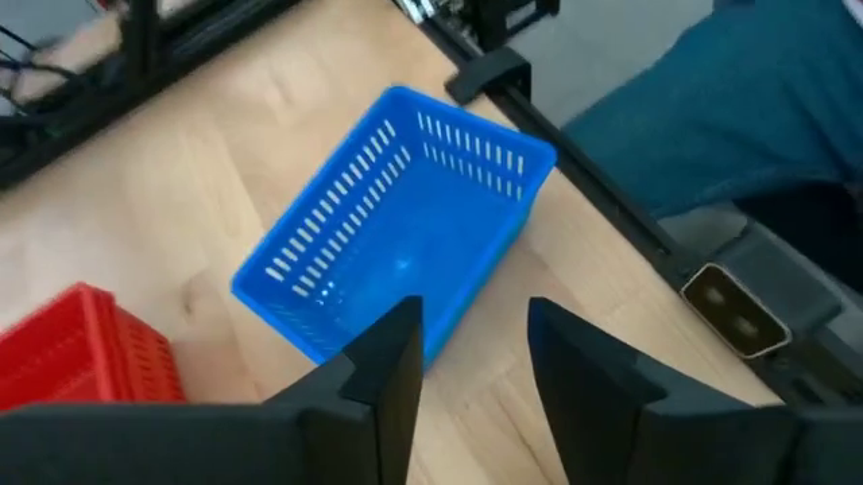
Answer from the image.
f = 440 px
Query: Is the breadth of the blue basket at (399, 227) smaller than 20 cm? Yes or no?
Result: Yes.
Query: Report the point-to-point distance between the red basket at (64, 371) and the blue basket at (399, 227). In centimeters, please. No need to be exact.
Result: 23 cm
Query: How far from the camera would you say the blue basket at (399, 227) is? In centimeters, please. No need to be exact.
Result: 28 cm, roughly.
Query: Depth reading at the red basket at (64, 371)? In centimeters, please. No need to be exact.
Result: 27 cm from the camera.
